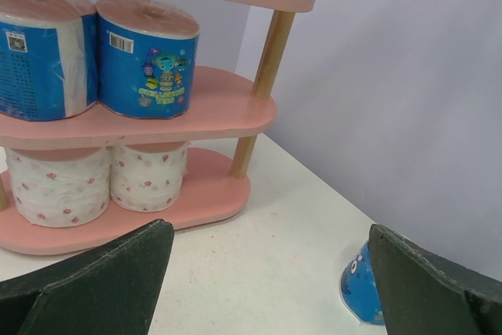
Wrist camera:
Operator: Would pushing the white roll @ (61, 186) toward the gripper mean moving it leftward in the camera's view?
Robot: no
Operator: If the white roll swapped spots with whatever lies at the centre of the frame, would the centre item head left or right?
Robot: left
